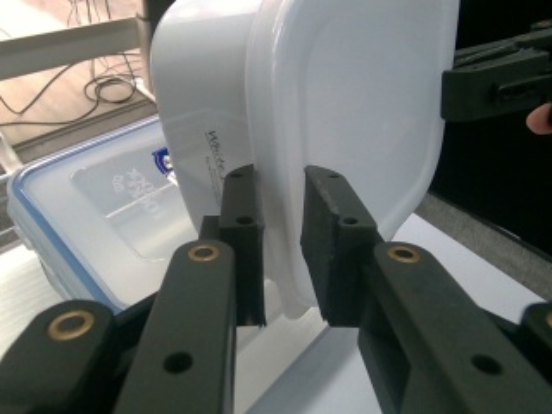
Operator: how far is point x=471, y=263 from point x=261, y=156 in real life
Tell me briefly.
Robot: 54.6 centimeters or so.
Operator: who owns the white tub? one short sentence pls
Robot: Can't tell who owns it from the photo.
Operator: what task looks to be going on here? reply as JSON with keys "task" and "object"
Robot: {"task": "gripping or handling a container", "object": "white plastic container"}
Operator: Distance from the blue-rimmed lid at x=88, y=207 to the container at x=347, y=112? Tell me briefly.
Robot: Best guess: 13.1 centimeters.
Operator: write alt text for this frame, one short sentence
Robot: A dark gripper's jaws close around the edge of a white plastic container, with a clear, blue-edged one behind it.
